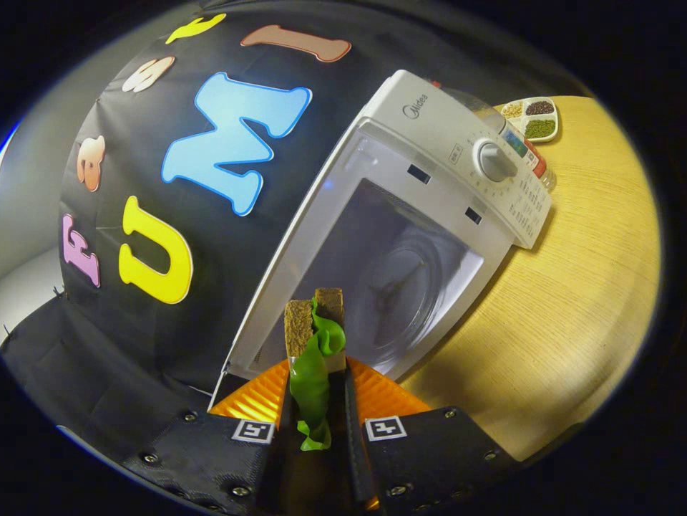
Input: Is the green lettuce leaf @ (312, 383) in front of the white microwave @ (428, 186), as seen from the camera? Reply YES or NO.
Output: YES.
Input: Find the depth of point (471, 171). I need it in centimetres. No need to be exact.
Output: 16 centimetres from the camera.
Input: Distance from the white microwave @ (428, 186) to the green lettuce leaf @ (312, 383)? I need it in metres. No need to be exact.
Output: Estimated: 0.19 metres.
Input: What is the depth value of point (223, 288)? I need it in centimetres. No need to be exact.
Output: Its depth is about 55 centimetres.
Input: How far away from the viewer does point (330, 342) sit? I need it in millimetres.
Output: 116 millimetres, roughly.
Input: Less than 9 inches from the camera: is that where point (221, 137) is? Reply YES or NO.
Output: NO.
